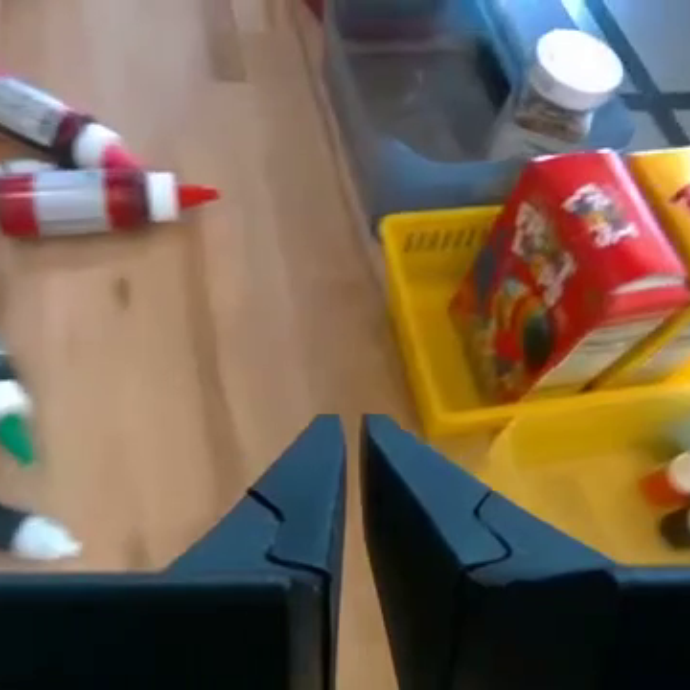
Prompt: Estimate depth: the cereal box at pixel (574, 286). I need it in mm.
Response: The cereal box at pixel (574, 286) sits 242 mm from the camera.

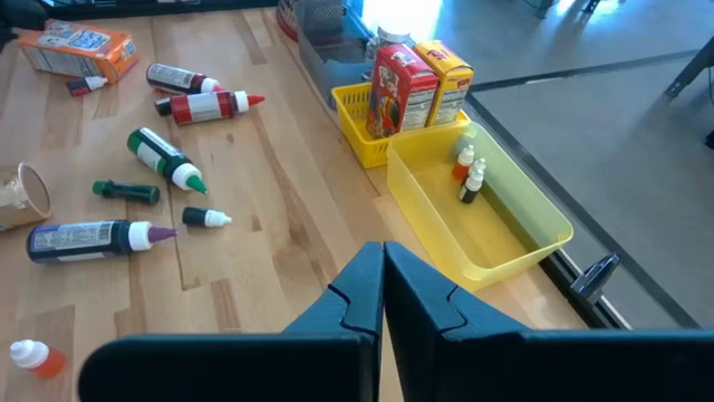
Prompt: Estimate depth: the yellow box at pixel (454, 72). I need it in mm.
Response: The yellow box at pixel (454, 72) sits 400 mm from the camera.

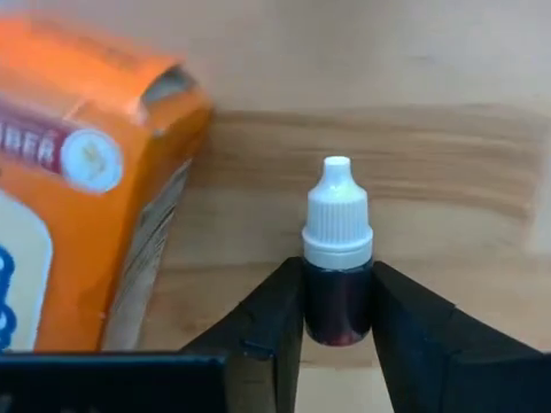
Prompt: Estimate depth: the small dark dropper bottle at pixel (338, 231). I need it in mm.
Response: The small dark dropper bottle at pixel (338, 231) sits 85 mm from the camera.

